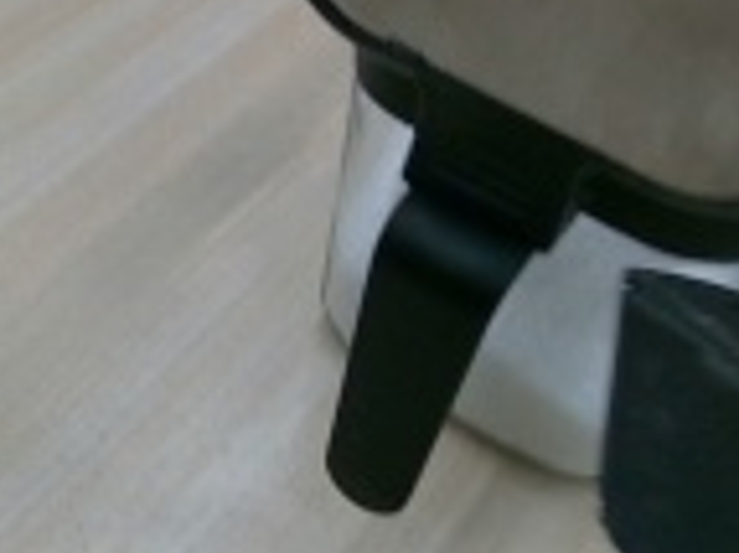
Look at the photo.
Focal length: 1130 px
Question: I'd like the distance from the camera to point [555, 379]. Report lengths in meters. Leave out the unit.
Answer: 0.200

Question: I'd like the distance from the camera to point [240, 286]. Report lengths in meters. Leave out the unit.
Answer: 0.241

Question: I'd like the distance from the camera to point [452, 33]. Report lengths in meters. Leave out the unit.
Answer: 0.141

Question: I'd like the distance from the camera to point [54, 2]. Report lengths in meters. Leave out the unit.
Answer: 0.294

